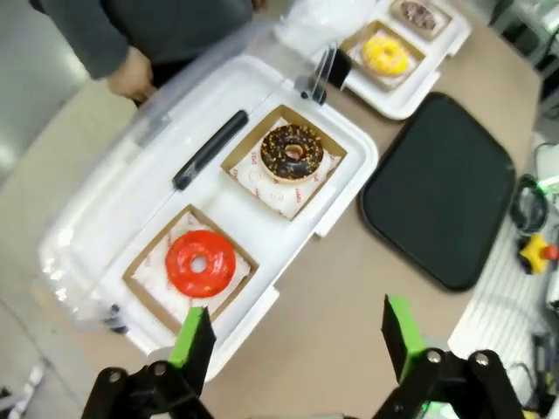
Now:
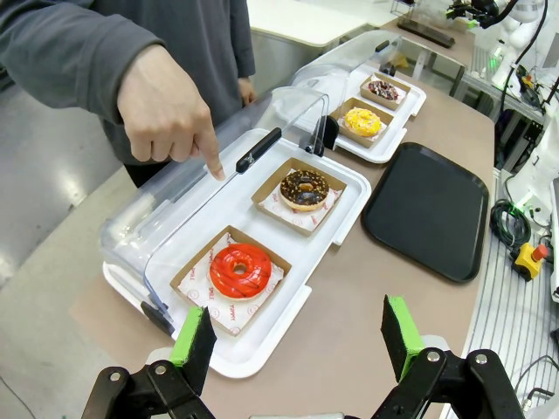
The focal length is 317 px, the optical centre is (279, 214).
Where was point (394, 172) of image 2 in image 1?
[411, 135]
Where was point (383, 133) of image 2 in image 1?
[408, 75]
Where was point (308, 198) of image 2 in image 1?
[293, 170]
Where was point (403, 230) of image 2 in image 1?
[405, 218]
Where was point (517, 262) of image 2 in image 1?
[522, 253]
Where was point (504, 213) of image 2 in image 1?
[525, 189]
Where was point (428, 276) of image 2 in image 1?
[420, 281]
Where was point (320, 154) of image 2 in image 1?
[321, 102]
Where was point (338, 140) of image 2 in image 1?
[348, 80]
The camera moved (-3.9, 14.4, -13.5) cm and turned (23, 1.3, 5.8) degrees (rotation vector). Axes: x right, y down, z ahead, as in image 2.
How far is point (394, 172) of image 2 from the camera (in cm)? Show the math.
Same point in image 1: (411, 135)
Lens distortion: too large to triangulate
Depth ≈ 68.6 cm
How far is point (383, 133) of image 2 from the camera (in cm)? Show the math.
Same point in image 1: (408, 75)
Lens distortion: too large to triangulate
Depth ≈ 75.6 cm
